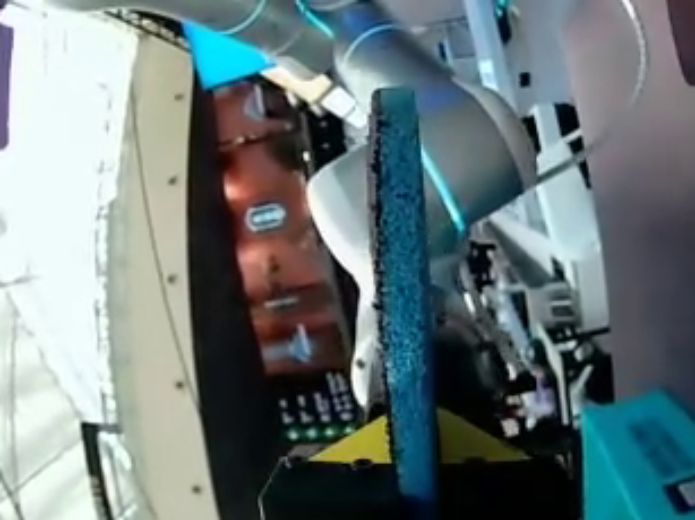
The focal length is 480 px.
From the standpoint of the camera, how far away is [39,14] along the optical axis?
3.562m

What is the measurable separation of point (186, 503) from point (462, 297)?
643.4 cm

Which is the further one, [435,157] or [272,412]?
[272,412]

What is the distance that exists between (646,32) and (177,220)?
6.046m

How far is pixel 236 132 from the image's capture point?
275.02 inches

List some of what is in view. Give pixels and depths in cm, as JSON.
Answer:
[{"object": "insole", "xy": [404, 283], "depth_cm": 7.5}]

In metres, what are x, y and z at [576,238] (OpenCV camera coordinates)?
(0.634, -0.055, 1.228)

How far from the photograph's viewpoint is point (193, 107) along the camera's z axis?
21.179 ft

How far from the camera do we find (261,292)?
24.436ft

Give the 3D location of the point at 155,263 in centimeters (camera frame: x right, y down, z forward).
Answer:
(-239.2, 6.9, 560.6)

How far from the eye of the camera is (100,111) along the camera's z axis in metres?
4.900

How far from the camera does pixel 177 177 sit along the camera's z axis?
19.741ft

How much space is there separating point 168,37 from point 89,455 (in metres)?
5.287

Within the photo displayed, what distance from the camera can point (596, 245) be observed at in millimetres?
1185

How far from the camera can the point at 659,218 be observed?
536 mm

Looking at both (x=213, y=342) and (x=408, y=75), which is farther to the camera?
(x=213, y=342)

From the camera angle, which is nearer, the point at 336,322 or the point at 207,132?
the point at 207,132

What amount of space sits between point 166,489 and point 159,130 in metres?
4.596
